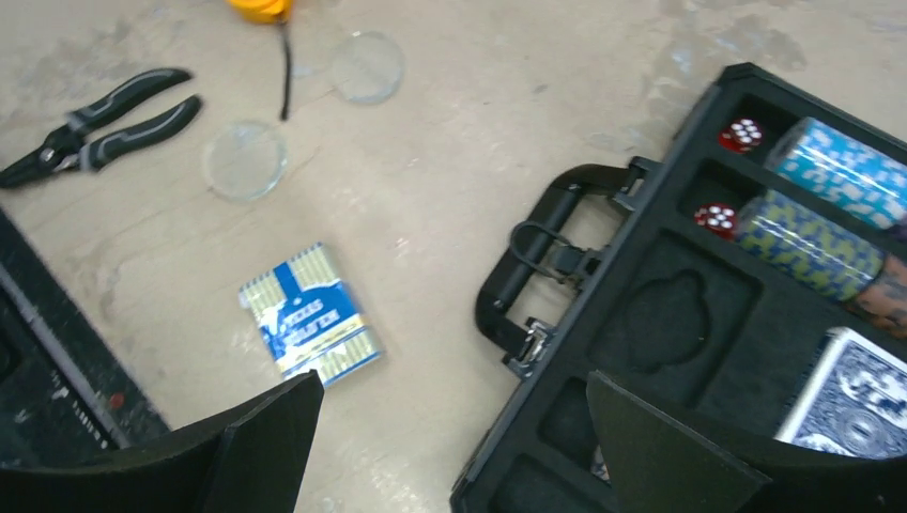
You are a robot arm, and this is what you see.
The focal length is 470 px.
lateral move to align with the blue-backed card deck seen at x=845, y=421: Right: 20.6 centimeters.
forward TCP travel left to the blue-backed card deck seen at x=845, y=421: 3.7 centimeters.
